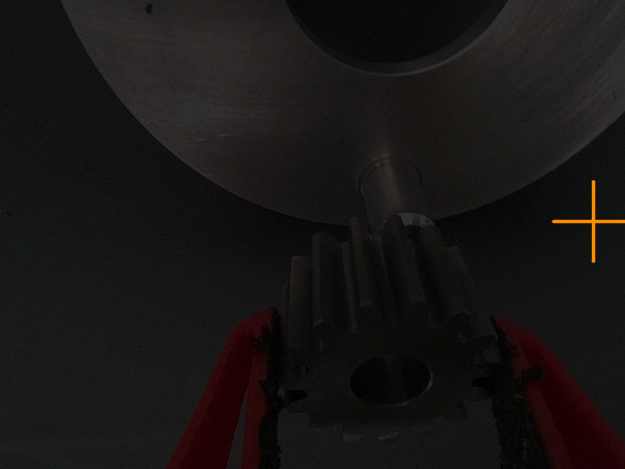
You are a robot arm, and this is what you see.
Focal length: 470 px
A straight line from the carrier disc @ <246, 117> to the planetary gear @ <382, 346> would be 6.0 cm long.
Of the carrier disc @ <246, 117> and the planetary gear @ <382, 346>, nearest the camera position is the planetary gear.
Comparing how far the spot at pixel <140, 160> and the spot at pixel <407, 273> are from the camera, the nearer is the spot at pixel <407, 273>.
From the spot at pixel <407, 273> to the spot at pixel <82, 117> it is 8.7 cm.
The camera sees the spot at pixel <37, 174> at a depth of 12.3 cm.
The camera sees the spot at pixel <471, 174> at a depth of 11.8 cm.
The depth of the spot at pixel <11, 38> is 10.2 cm.
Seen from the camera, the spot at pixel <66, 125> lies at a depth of 11.5 cm.
